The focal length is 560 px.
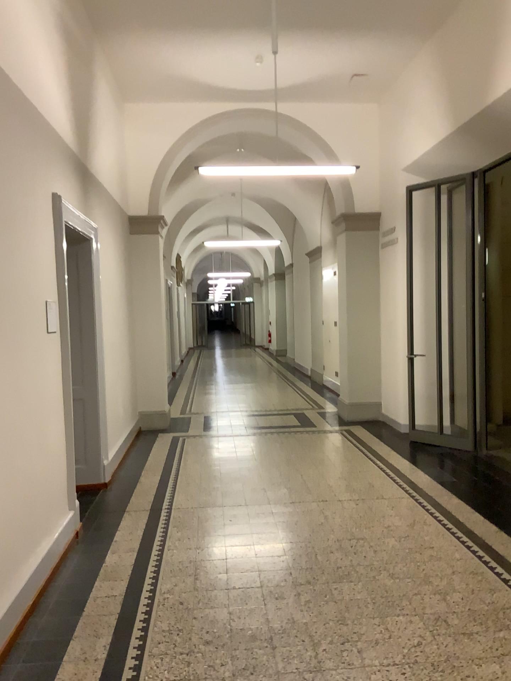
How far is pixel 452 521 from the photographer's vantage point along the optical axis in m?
4.18

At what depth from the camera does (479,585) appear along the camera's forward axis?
10.7 feet

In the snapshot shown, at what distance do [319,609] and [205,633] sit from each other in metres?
0.63

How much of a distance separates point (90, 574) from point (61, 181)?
2714 mm

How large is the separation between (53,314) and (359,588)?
251 cm

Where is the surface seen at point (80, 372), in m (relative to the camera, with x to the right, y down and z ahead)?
(-1.44, 0.33, 4.66)

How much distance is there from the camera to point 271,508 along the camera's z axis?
455cm

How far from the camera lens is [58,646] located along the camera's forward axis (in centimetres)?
275

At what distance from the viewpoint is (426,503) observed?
179 inches

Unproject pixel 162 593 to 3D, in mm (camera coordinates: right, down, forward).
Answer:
(-530, 1498, 3240)

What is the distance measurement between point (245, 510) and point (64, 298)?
2163mm

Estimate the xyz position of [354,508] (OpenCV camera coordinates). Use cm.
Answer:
(79, 140, 449)

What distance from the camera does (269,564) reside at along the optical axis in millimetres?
3574

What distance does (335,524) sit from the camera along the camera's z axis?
4191mm

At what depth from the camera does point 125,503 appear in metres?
4.77

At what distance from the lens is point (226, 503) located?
4.69m
